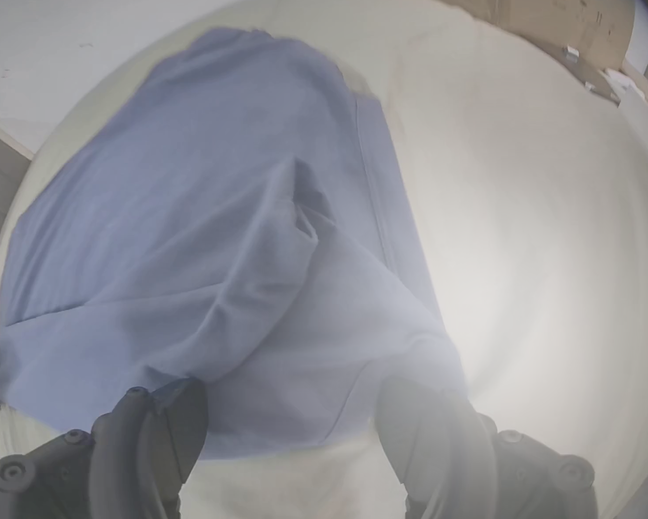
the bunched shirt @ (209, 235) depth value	6.3 inches
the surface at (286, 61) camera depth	8.2 inches
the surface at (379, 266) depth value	5.1 inches
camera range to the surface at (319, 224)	5.7 inches
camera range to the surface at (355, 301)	5.1 inches
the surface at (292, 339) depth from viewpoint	5.1 inches
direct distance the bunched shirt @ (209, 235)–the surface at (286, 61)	7.9 inches
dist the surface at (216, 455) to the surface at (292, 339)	3.5 inches
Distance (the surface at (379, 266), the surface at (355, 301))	0.9 inches
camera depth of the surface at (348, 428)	4.4 inches
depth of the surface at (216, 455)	4.3 inches
